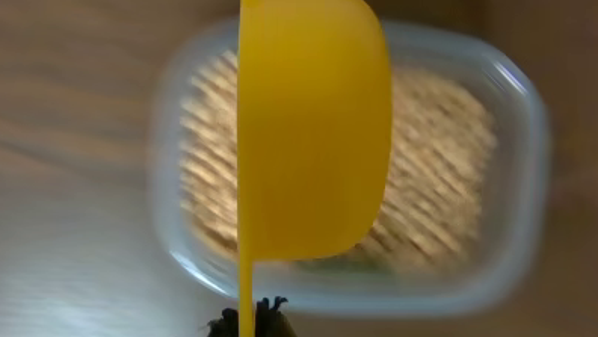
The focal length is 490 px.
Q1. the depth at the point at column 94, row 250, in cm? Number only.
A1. 26.0

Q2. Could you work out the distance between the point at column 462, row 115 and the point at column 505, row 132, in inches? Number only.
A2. 0.8

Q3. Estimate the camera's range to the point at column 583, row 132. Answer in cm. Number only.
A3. 30.6

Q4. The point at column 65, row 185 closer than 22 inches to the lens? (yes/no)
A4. yes

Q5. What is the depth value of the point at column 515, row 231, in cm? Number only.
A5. 22.2

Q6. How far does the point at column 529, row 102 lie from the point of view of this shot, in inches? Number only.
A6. 8.5

